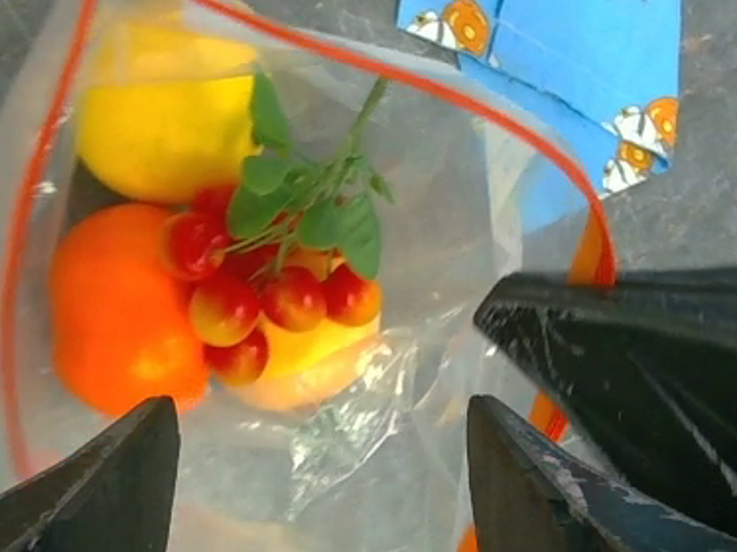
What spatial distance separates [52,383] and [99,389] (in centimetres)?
6.8

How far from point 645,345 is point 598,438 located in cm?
2.7

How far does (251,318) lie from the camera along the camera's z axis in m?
0.267

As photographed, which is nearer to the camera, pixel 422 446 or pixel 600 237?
pixel 600 237

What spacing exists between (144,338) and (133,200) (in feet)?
0.217

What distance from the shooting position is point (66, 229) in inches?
12.61

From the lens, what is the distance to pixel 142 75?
277 mm

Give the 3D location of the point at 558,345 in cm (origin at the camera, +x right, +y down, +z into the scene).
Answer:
(4.1, 1.5, 17.0)

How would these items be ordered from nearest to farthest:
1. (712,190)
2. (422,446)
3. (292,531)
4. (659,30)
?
(292,531)
(422,446)
(659,30)
(712,190)

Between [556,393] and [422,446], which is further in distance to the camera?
[422,446]

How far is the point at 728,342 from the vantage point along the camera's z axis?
0.469 ft

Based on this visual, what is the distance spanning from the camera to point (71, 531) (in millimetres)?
84

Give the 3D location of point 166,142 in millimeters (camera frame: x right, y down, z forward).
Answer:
(-74, -48, 281)

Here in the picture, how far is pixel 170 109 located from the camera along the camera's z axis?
278mm

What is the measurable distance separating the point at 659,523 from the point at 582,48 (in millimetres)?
453

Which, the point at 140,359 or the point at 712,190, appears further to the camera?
the point at 712,190

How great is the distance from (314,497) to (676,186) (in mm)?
344

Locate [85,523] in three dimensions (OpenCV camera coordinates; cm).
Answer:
(-3.4, 3.0, 8.9)

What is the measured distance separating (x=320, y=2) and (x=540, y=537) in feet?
1.156

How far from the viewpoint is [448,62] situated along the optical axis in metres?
0.447

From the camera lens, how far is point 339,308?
0.284 metres

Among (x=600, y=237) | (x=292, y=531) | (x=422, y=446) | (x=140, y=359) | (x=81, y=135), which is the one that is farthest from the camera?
(x=422, y=446)

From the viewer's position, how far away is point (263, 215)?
0.248m
